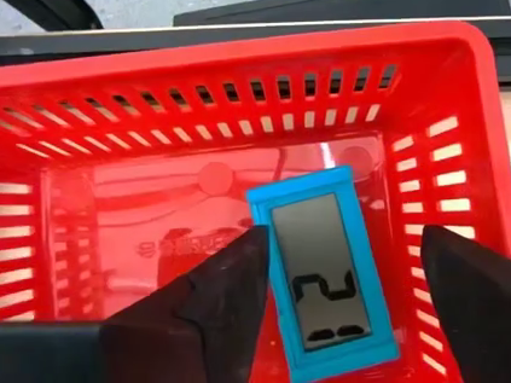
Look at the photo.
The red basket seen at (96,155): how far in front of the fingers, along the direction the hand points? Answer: 3 cm
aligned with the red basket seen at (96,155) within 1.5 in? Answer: no
